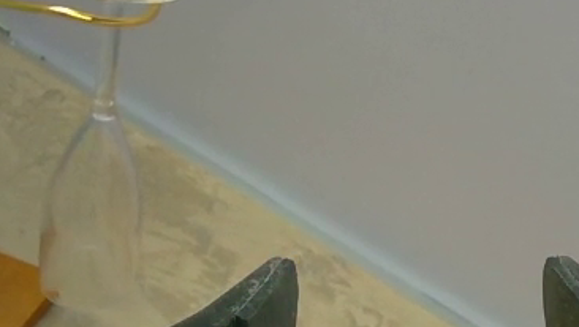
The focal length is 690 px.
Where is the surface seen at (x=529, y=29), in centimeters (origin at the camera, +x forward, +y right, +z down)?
(54.5, 19.6, -11.1)

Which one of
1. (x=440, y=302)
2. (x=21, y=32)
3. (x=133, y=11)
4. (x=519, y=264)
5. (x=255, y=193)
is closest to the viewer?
(x=133, y=11)

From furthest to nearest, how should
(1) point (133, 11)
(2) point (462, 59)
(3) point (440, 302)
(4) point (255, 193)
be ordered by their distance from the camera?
(4) point (255, 193), (3) point (440, 302), (2) point (462, 59), (1) point (133, 11)

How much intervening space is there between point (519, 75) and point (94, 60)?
1.623ft

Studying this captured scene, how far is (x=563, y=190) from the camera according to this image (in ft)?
1.933

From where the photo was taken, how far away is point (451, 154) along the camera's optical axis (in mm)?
636

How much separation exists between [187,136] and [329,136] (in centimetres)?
18.0

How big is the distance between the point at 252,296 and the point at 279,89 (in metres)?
0.604

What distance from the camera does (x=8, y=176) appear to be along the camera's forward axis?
70.1 cm

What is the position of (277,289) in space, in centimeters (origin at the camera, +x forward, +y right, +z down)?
(12.9, -0.2, 2.3)

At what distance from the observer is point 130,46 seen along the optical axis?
2.612 ft

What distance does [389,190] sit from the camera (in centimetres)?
69.4

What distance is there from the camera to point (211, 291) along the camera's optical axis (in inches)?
25.54

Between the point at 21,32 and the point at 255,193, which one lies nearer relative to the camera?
the point at 255,193

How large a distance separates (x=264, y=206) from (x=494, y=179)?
25.5cm

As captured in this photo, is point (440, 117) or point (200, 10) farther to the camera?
point (200, 10)

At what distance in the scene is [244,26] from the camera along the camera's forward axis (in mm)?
702

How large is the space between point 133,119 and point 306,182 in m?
0.209

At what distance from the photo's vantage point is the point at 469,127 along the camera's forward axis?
0.614 meters

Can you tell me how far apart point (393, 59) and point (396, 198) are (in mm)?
147

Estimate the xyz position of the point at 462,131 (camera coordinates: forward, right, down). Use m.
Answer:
(0.619, 0.160, -0.029)

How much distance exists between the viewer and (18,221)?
66.0 centimetres
